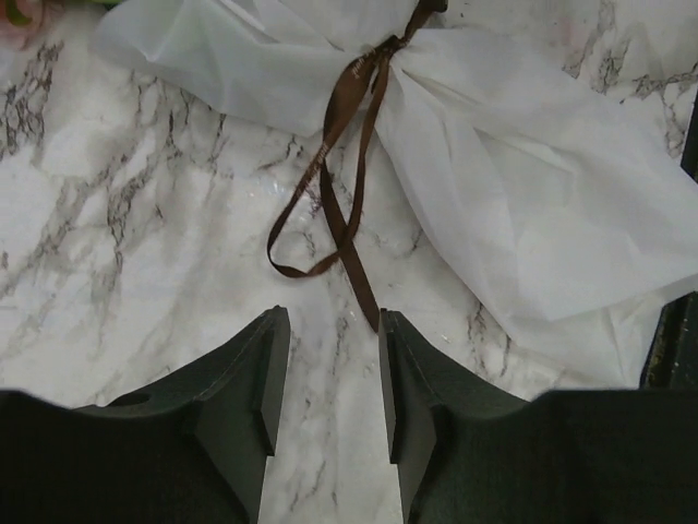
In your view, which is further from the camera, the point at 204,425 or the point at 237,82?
the point at 237,82

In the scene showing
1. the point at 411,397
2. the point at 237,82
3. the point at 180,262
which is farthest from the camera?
the point at 180,262

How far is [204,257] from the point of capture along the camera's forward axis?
9.15 inches

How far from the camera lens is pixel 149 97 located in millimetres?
241

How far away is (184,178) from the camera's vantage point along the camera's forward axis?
23.7cm

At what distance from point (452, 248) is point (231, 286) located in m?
0.119

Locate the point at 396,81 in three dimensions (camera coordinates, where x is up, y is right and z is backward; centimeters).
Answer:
(9.1, 2.1, -20.9)

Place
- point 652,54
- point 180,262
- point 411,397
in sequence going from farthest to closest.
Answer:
point 652,54 > point 180,262 > point 411,397

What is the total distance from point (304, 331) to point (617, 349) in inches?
7.28

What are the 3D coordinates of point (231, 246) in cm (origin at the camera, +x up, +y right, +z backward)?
(1.2, -6.6, -23.5)

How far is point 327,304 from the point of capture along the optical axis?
0.236 m

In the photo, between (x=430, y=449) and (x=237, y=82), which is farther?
(x=237, y=82)

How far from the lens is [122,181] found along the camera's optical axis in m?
0.233

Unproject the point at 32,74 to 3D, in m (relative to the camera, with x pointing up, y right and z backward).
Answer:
(0.107, -0.179, -0.236)

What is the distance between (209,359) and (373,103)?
0.527 ft

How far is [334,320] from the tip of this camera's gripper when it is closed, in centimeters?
8.7

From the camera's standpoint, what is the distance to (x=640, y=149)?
8.32 inches

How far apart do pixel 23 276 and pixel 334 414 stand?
178 millimetres

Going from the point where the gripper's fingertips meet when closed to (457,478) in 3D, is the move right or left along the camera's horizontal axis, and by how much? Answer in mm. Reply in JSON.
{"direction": "right", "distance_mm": 21}

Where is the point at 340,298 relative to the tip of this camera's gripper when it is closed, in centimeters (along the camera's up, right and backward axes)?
(0.2, 0.0, -8.8)

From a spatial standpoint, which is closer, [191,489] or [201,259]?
[191,489]

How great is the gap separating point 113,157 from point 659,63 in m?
0.349

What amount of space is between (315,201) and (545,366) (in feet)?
0.534

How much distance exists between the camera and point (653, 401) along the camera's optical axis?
33 millimetres

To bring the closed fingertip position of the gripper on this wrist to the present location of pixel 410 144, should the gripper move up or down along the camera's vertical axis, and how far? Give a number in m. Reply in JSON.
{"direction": "up", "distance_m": 0.079}

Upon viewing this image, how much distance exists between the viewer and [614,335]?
0.252 meters

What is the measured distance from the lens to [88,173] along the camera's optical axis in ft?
0.760
